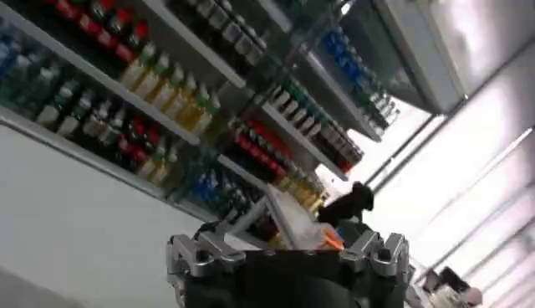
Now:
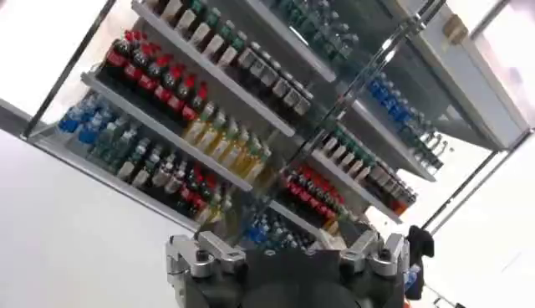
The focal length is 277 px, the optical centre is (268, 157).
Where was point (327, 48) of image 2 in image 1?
out of view
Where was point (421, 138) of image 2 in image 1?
[371, 98]
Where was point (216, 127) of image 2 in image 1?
[157, 72]
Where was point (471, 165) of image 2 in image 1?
[413, 128]
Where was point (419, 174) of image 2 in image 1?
[366, 134]
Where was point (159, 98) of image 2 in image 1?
[85, 30]
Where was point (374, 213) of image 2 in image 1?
[323, 170]
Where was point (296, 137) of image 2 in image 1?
[246, 89]
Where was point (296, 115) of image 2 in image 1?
[247, 64]
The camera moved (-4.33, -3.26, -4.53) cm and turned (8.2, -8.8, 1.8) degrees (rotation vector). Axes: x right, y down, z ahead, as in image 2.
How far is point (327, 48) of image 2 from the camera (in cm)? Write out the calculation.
Same point in image 1: out of view, so can't triangulate
Depth by eye ≈ 138.4 cm
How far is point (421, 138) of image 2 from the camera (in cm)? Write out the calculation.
Same point in image 1: (371, 98)
Lens distortion: small
With the camera's turn undone = (371, 98) rotated by (-8.2, 8.8, -1.8) degrees = (418, 132)
Parallax in y = 132 − 138 = -6 px, too small to triangulate
Depth by eye ≈ 170.9 cm
